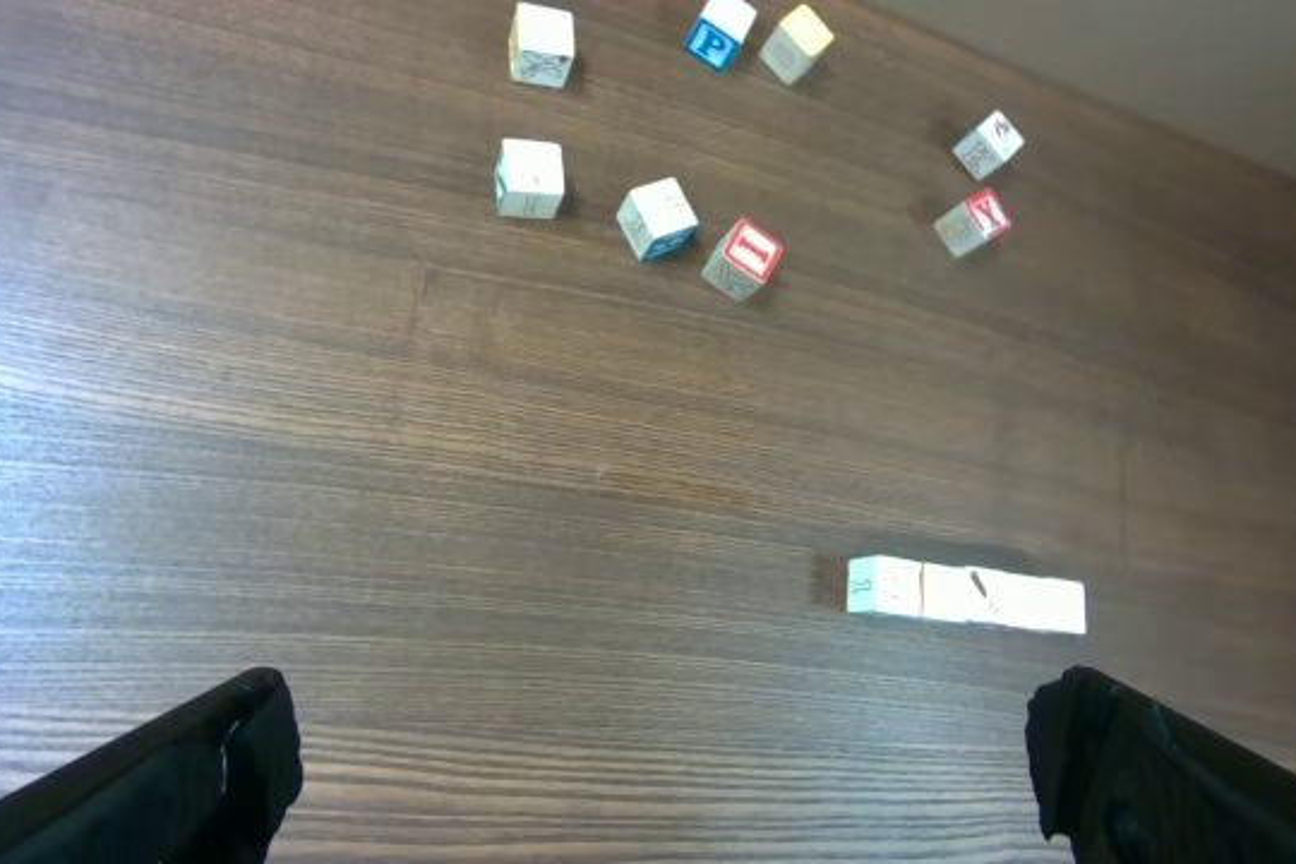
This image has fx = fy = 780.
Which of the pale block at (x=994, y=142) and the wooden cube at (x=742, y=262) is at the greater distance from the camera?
The pale block
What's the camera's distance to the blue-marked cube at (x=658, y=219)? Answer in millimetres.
422 millimetres
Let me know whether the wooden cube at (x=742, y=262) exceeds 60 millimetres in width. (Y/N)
N
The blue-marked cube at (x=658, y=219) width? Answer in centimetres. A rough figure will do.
4 centimetres
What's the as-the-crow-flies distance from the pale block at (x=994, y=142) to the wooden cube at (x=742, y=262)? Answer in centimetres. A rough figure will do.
24 centimetres
